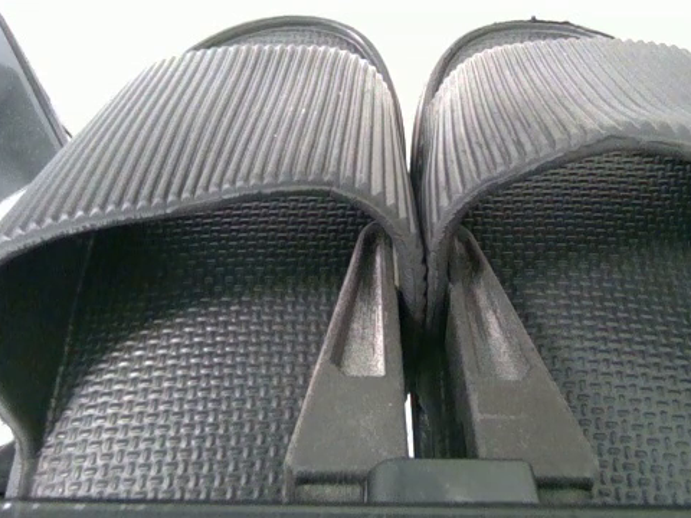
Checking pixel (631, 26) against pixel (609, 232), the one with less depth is pixel (609, 232).
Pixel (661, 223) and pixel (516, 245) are 3.7 centimetres apart.
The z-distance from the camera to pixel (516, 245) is 11.5 centimetres.
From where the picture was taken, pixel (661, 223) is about 11.1 centimetres away.
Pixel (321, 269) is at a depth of 11.8 centimetres.
